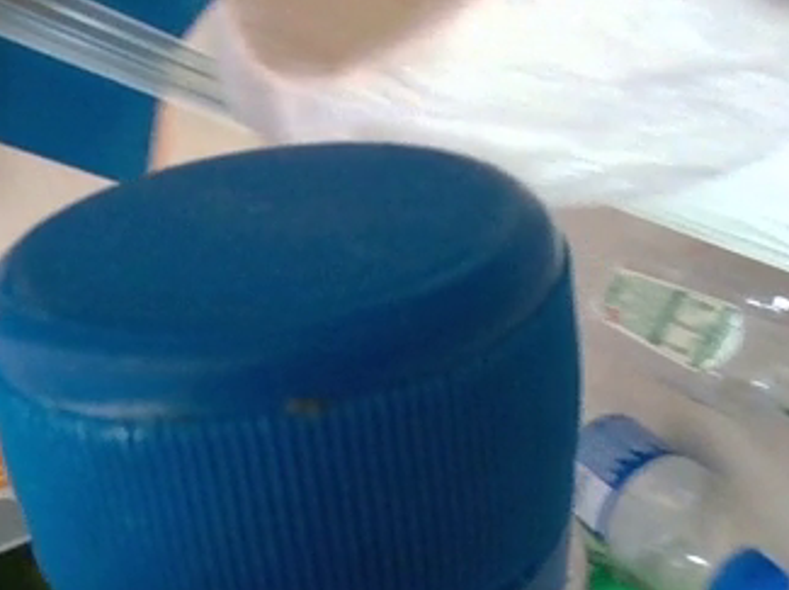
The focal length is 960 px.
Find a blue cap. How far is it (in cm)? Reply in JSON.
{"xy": [280, 375], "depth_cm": 5.4}
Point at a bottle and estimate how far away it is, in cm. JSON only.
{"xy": [731, 350], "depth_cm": 39.5}
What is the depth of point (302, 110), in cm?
21.5
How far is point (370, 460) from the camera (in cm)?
5.6
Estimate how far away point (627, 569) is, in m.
0.437
